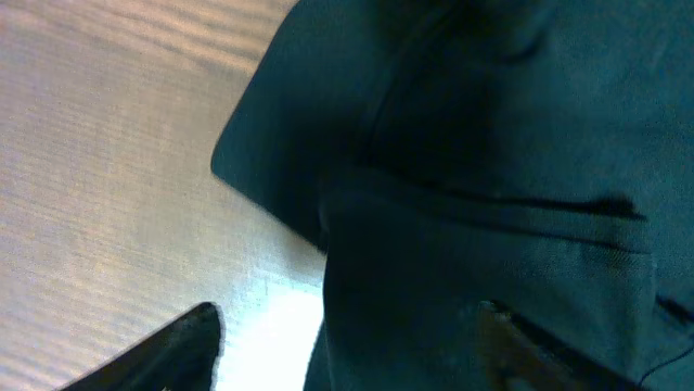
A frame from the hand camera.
Input: what move, relative to the hand itself, reaches the fabric located at (510, 104)
Roughly is fine. Use a full sentence.
Output: Along the gripper's own axes, the fabric located at (510, 104) is offset from the fingertips by 8 cm right, 4 cm up and 10 cm forward.
